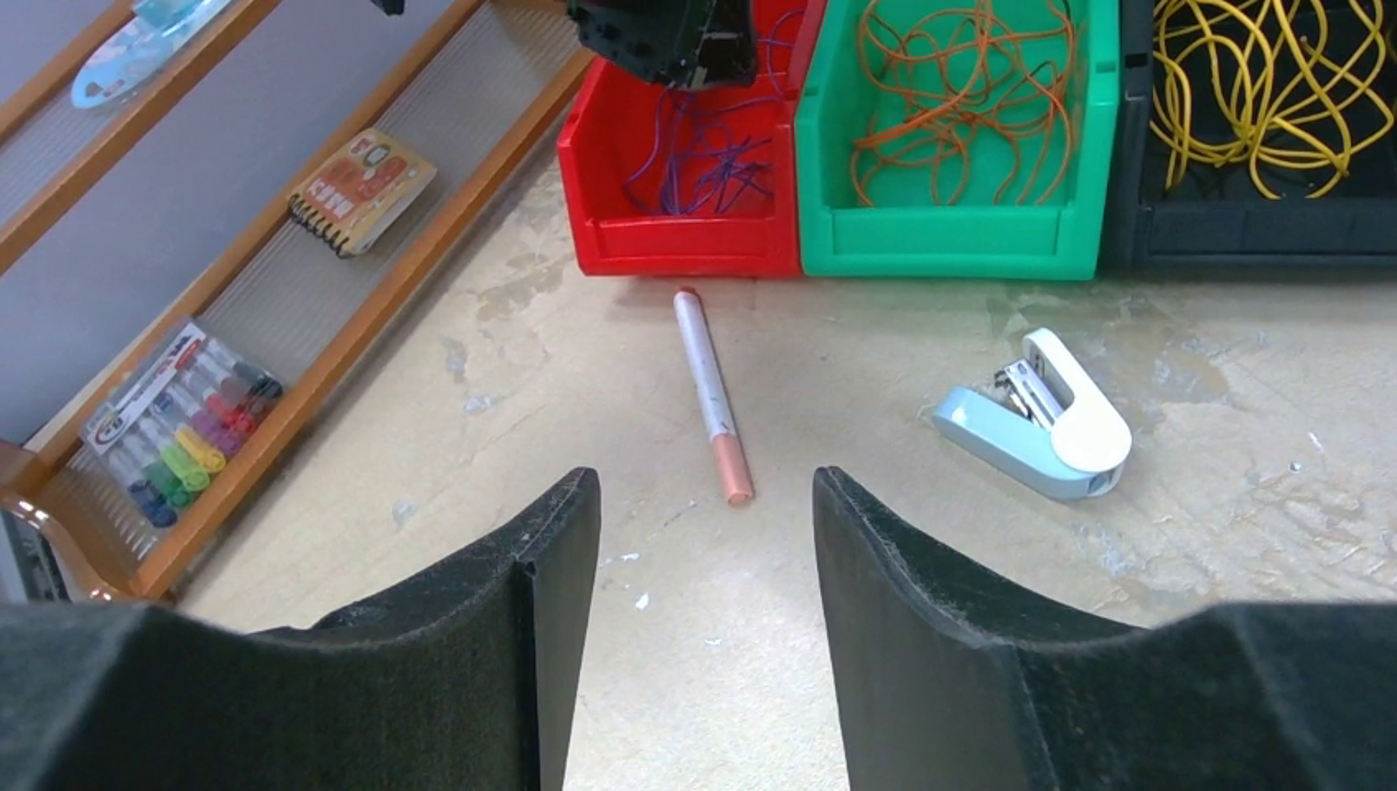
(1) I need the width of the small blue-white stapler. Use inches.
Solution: approx. 1.8 in
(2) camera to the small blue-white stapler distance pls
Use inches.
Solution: approx. 10.2 in
